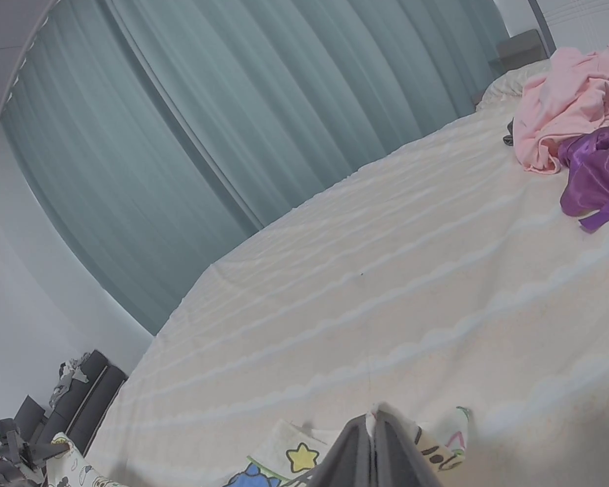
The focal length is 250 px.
1. More than 20 centimeters between the camera and the surface at [422, 211]? Write 1 for yes and 0 for no.
1
2. At what distance from the camera does the surface at [172, 256] appear (cm)?
173 centimeters or so.
3. Any idea how far the surface at [382, 308] is from the surface at [145, 257] (cm)?
Just about 198 centimeters.
4. How far away does the surface at [418, 398] sit from the point where this was shot (cm)?
Roughly 13 centimeters.
5. How far is the surface at [422, 211] from the surface at [278, 331] (cm)?
I get 27 centimeters.
6. What's the extra depth of the surface at [145, 257] beyond the surface at [382, 308] (cm)?
154 centimeters more distance.
7. I want to know how far the surface at [278, 331] is from the camera. Report lengths in cm.
About 33 centimeters from the camera.
8. Estimate the distance between the camera and the surface at [330, 191]. Report lengths in cm.
Depth: 94 centimeters.
